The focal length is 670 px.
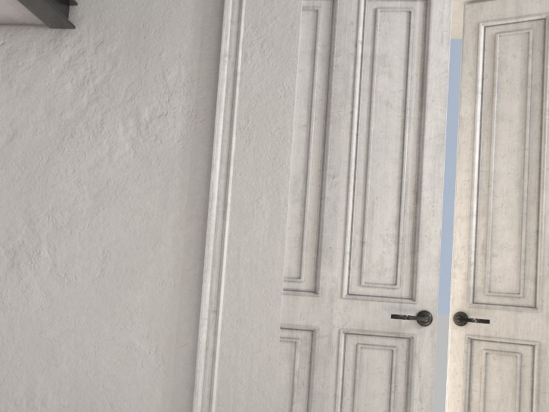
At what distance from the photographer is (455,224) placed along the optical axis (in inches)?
150

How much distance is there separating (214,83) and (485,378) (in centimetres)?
216

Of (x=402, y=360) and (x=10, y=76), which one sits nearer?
(x=402, y=360)

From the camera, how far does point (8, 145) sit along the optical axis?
373 centimetres

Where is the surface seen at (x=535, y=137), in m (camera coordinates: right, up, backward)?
(1.41, 0.37, -3.67)

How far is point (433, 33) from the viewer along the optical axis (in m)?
3.55

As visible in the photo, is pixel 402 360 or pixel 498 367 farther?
pixel 498 367

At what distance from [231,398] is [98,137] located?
1574 mm

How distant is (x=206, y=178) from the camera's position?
11.7 ft

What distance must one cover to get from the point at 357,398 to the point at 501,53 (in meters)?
2.08

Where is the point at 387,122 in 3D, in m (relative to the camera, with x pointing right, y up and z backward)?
(0.59, 0.44, -3.54)

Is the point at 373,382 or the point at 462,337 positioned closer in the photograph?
the point at 373,382

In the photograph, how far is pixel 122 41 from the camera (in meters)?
3.73

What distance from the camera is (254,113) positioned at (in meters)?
3.59

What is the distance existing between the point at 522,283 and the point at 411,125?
3.39ft

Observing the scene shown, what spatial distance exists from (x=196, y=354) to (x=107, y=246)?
755 mm

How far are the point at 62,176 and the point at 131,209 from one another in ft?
1.45

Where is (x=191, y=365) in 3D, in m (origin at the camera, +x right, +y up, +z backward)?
(-0.43, -0.83, -3.46)

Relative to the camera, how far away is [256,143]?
3.57 meters

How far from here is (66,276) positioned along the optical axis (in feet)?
11.8

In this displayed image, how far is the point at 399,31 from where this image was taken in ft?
11.8
